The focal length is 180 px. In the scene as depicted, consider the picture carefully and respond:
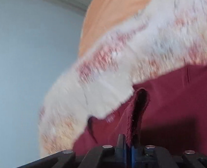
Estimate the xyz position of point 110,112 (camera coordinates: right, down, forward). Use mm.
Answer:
(13, 58, 373)

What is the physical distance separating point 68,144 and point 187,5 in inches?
18.93

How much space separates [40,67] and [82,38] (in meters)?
0.959

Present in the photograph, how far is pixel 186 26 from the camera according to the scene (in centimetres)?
24.8

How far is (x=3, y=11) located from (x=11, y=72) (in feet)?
2.997

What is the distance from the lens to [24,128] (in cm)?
156.5

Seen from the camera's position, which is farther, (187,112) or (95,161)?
(187,112)

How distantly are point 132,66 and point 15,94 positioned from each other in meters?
1.632

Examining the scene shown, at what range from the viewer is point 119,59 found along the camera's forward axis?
37.3 centimetres

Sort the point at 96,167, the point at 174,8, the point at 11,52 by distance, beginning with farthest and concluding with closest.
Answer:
the point at 11,52 → the point at 174,8 → the point at 96,167

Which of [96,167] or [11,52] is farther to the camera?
[11,52]

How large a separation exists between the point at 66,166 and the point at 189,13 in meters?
0.275

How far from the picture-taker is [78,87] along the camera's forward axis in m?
0.527

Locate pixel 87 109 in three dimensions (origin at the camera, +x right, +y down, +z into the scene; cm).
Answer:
(-4.3, 6.7, 48.2)

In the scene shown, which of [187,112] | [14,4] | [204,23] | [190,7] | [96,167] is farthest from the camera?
[14,4]

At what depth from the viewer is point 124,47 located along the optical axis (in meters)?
0.364

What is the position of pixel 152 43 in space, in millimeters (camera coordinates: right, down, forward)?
(82, -70, 301)

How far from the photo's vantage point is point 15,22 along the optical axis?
6.606 ft

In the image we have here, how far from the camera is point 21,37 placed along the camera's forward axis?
1981mm

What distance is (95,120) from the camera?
0.412 meters

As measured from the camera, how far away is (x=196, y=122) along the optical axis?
18.4cm

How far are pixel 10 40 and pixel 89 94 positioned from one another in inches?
72.52

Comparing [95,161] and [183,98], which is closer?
[95,161]
